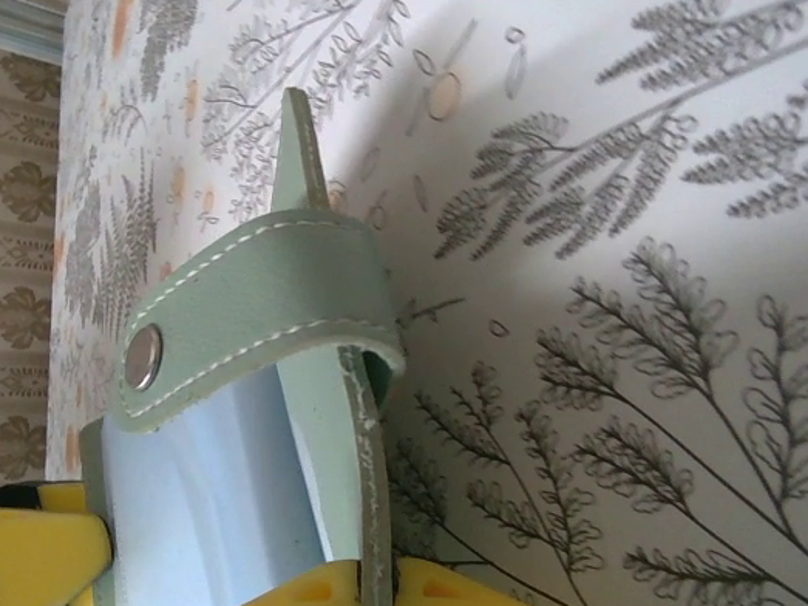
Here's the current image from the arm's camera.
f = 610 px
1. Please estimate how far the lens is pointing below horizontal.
37°
